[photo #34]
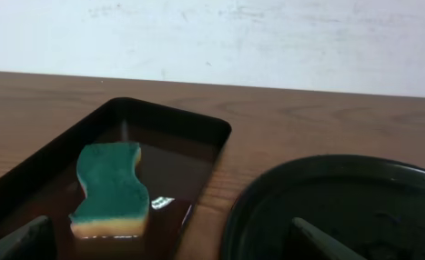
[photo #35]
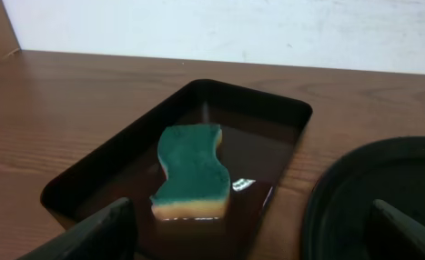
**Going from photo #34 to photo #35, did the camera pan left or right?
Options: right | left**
left

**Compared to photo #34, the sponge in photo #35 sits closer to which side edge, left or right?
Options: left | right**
right

